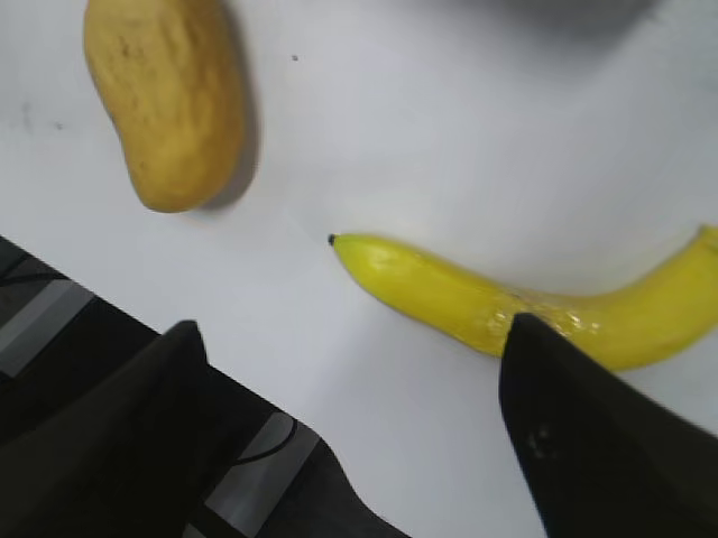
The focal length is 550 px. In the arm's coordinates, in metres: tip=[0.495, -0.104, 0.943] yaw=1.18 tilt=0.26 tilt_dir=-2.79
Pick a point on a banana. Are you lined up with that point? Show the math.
Banana: pixel (634, 325)
Going straight down, the gripper lands at: (408, 224)
Gap right in the picture ≈ 0.102 m
Gap up in the picture ≈ -0.037 m
Picture right, in the arm's axes = (cos(yaw), sin(yaw)) = (cos(1.18), sin(1.18)) = (0.381, 0.925)
Picture up, in the arm's axes = (-sin(yaw), cos(yaw)) = (-0.925, 0.381)
Move = gap right × picture right + gap up × picture up = 0.102 × (0.381, 0.925) + (-0.037) × (-0.925, 0.381) = (0.073, 0.080) m
New position = tip + move = (0.495, -0.104) + (0.073, 0.080) = (0.568, -0.024) m
Distance to move = √(0.073² + 0.080²) = 0.108 m
Lined up (within 0.02 m)? 0.108 ≥ 0.02, so no
